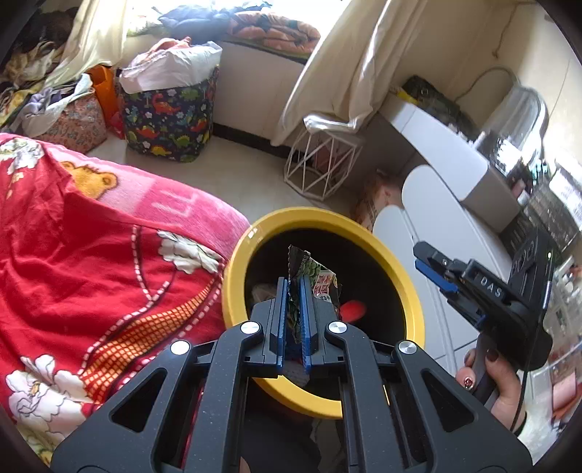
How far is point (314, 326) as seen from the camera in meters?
0.080

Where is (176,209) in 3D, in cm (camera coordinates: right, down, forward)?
(-14.5, -2.9, 25.8)

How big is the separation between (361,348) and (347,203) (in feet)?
4.475

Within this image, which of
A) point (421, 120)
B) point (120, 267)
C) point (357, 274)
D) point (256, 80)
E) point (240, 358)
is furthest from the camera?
point (256, 80)

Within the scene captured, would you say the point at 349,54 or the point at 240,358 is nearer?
the point at 240,358

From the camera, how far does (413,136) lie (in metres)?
0.724

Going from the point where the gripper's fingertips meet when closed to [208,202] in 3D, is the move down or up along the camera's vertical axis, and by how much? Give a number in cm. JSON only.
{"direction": "up", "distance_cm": 7.7}

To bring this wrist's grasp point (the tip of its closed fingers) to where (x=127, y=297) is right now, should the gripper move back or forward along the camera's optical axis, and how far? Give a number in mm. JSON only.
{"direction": "forward", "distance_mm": 32}

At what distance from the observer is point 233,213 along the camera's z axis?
336 millimetres

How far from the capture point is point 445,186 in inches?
21.01

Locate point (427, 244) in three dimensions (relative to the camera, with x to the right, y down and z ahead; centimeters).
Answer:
(13.4, 1.2, 19.1)

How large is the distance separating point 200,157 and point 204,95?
1.226 feet

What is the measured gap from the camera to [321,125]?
98.1cm

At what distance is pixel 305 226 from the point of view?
12.14 inches

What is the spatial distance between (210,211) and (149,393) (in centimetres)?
26.8

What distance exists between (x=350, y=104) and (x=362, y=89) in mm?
106

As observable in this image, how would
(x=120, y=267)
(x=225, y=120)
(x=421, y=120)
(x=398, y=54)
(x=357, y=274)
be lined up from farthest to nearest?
(x=225, y=120), (x=398, y=54), (x=421, y=120), (x=357, y=274), (x=120, y=267)

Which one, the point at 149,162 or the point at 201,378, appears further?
the point at 149,162

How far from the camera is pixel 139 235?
0.651ft

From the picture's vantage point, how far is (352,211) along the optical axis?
51.60 inches

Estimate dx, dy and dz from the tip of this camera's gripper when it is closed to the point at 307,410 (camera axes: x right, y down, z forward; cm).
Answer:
(1.4, 11.1, 0.9)

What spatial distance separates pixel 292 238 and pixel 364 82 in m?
0.978

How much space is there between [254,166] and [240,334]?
1.304 metres

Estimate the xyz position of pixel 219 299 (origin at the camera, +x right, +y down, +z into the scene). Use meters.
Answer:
(-0.074, 0.071, 0.218)

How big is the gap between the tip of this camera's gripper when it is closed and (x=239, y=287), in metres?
0.083

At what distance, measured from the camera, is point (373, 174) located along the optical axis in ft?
4.022
